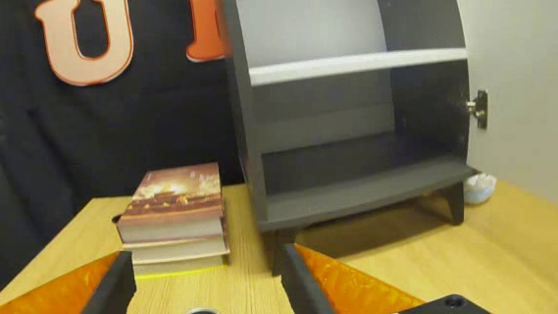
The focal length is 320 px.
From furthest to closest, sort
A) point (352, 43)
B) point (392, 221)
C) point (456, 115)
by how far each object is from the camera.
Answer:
point (352, 43) > point (392, 221) > point (456, 115)

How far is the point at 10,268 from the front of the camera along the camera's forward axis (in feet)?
2.157

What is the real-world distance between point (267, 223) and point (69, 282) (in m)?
0.308

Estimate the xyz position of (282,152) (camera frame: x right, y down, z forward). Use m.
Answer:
(0.009, -0.010, 0.637)

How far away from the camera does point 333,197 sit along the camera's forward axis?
43.8 centimetres

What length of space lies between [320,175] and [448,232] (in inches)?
10.89

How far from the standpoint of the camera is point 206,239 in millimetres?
469

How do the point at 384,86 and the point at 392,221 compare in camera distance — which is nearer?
the point at 392,221

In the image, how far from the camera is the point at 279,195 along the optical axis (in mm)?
460

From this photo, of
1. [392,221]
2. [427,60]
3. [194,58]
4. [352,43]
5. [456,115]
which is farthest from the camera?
[194,58]

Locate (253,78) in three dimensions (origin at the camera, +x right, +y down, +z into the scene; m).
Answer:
(-0.027, -0.099, 0.343)

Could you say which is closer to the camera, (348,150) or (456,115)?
(456,115)

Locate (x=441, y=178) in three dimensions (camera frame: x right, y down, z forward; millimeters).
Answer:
(252, 44, 436)

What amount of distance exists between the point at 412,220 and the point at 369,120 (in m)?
0.257

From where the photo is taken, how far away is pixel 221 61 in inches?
29.82

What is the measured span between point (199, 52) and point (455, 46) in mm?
591

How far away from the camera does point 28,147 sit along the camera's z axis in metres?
0.734

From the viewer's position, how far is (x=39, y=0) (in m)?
0.605

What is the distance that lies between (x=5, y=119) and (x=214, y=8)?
0.730m

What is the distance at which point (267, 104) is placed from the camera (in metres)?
0.607

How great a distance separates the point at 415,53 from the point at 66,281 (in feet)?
1.516

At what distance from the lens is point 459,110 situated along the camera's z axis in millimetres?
451

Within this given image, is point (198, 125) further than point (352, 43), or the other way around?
point (198, 125)
